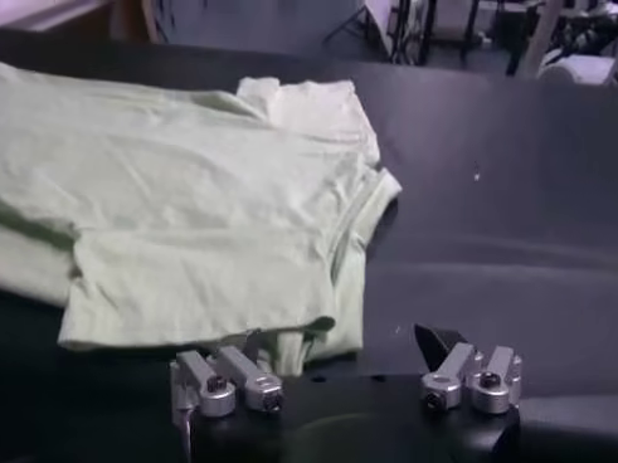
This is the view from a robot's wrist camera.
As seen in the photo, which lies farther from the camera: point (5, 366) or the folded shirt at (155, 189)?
folded shirt at (155, 189)
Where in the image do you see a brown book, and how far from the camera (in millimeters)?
no brown book in view
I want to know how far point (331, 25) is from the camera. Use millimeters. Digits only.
3712
